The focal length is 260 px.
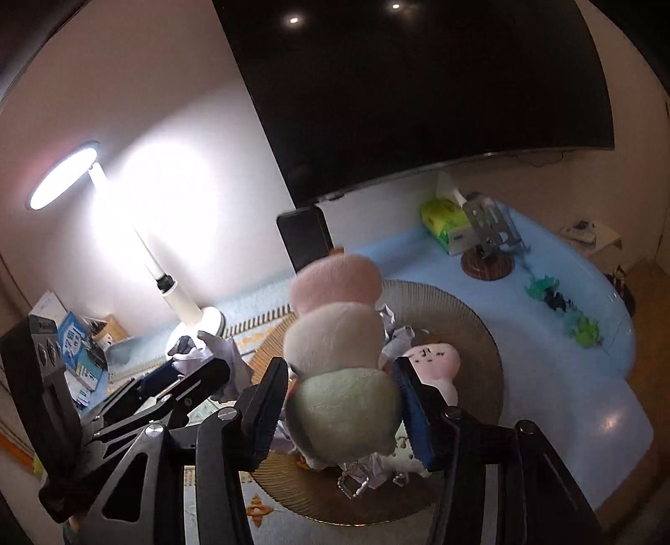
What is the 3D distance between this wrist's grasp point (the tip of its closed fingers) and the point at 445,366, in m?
0.100

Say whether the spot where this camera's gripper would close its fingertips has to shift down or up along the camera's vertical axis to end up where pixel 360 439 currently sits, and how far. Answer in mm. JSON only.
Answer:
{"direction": "down", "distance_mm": 18}

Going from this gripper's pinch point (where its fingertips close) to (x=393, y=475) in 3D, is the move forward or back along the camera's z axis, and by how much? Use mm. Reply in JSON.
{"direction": "forward", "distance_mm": 33}

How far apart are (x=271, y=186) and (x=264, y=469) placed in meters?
0.427

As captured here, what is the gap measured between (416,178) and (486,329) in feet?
1.181

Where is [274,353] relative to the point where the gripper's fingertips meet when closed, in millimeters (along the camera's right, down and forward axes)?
(-77, 30, 167)

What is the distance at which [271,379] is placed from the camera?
101mm

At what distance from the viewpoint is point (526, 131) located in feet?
0.996

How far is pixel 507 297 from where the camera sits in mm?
311

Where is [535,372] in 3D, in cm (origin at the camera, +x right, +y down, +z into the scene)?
(22.4, 8.5, 22.0)

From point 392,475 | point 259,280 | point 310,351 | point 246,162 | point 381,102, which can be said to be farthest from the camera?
point 259,280

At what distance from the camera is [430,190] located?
468 millimetres

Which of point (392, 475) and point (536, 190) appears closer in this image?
point (392, 475)

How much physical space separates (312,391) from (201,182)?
1.462 feet

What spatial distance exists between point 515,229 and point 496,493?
35.5 centimetres

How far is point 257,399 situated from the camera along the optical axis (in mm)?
88

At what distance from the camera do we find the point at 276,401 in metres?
0.097

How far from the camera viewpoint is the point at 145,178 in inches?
13.69

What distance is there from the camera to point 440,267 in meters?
0.406

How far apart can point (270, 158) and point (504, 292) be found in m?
0.434

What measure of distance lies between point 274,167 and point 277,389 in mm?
411

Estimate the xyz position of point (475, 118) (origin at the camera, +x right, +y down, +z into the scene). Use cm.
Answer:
(21.7, -28.3, 29.3)

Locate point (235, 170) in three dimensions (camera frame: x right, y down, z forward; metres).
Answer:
(-0.180, -0.223, 0.390)

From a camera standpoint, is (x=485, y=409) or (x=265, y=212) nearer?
(x=485, y=409)

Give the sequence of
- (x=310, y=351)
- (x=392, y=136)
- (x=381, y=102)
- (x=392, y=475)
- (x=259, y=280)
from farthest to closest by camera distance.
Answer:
(x=259, y=280) > (x=392, y=136) > (x=381, y=102) > (x=392, y=475) > (x=310, y=351)

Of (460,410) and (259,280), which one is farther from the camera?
(259,280)

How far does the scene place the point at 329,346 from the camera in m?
0.111
